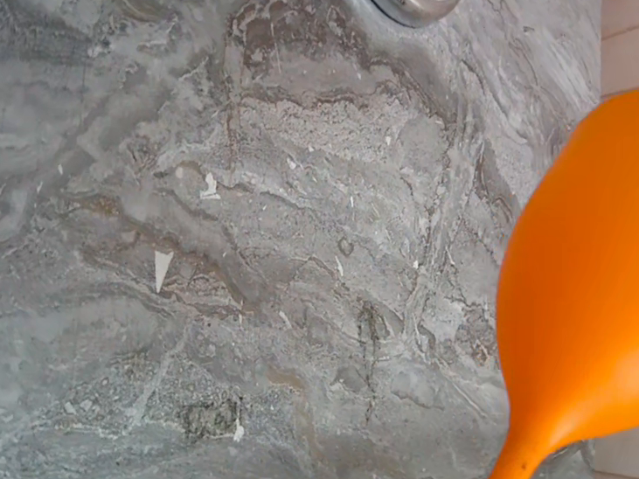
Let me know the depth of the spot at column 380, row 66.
41.9 cm
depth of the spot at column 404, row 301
41.9 cm
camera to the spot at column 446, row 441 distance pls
44.2 cm
